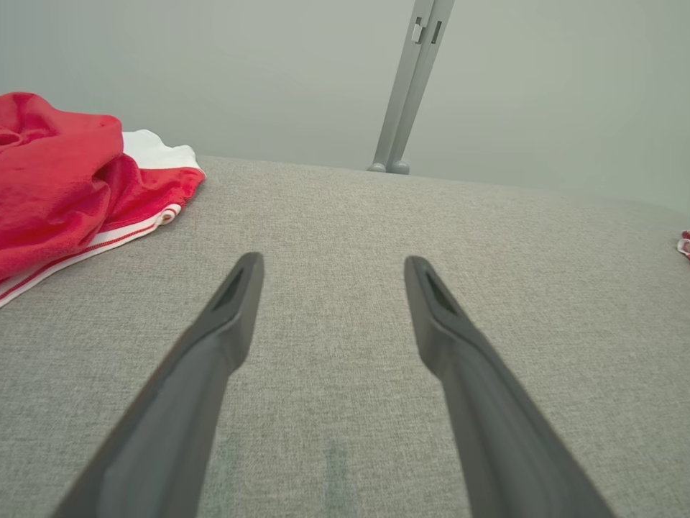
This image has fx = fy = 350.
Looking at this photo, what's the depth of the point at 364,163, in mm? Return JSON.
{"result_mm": 702}
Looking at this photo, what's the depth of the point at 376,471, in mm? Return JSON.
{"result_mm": 158}
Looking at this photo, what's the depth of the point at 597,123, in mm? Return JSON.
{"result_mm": 741}
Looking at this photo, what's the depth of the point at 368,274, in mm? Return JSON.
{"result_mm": 246}
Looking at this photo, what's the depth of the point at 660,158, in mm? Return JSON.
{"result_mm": 834}
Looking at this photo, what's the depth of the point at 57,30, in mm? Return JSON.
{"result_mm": 462}
